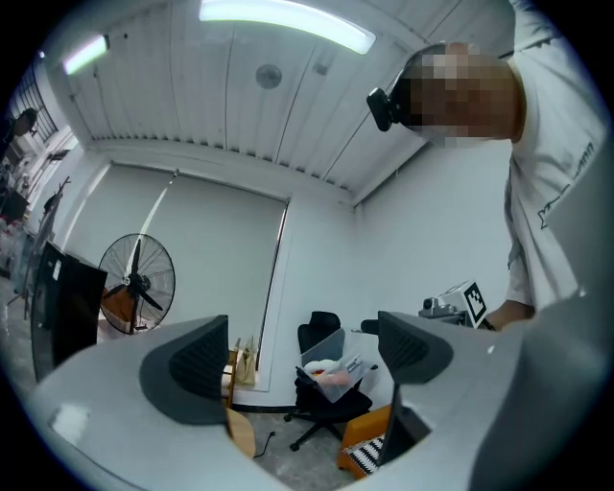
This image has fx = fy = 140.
Range to the spot at [262, 177]? Answer in a sentence. The range from the camera to the spot at [262, 177] is 6 ft.
Please tell me the depth of the office chair located at [317, 337] as seen from the camera. Answer in a sentence. Looking through the camera, the office chair located at [317, 337] is about 4 ft away.
Is it the spot at [322, 214] or the spot at [213, 291] that's closer to the camera? Answer in a sentence. Of the spot at [322, 214] and the spot at [213, 291], the lower depth value goes to the spot at [213, 291].
